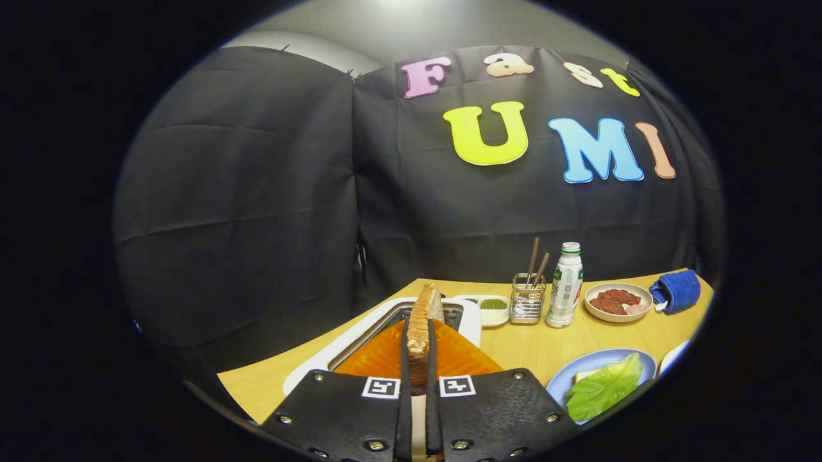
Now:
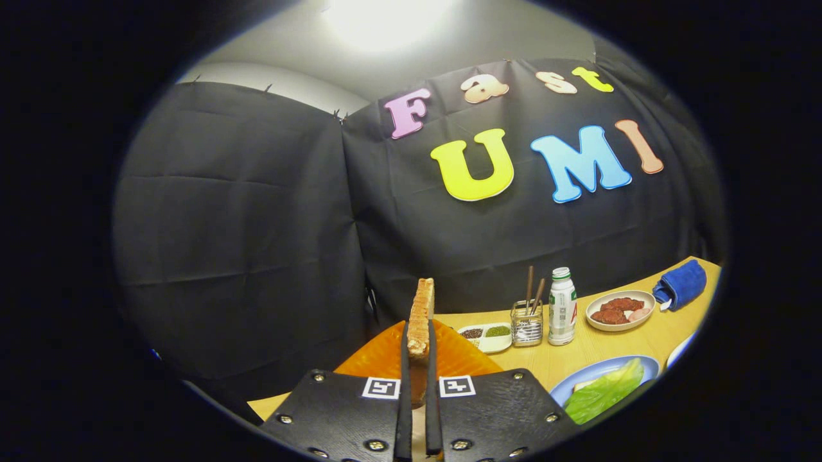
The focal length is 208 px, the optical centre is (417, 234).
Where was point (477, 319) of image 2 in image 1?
[472, 289]
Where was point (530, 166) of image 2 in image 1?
[545, 142]
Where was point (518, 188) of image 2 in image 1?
[530, 162]
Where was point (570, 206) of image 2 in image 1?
[580, 188]
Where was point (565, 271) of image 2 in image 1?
[575, 246]
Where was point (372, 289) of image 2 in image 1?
[364, 247]
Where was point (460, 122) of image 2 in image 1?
[478, 90]
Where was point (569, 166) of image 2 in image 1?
[585, 150]
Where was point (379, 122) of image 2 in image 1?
[393, 82]
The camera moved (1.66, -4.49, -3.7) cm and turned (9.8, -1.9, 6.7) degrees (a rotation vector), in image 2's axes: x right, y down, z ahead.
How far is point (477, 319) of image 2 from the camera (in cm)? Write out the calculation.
Match in image 1: (472, 289)
Lens distortion: too large to triangulate
Depth ≈ 61.4 cm
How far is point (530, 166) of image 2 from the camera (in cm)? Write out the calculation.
Match in image 1: (545, 142)
Lens distortion: too large to triangulate
Depth ≈ 63.9 cm
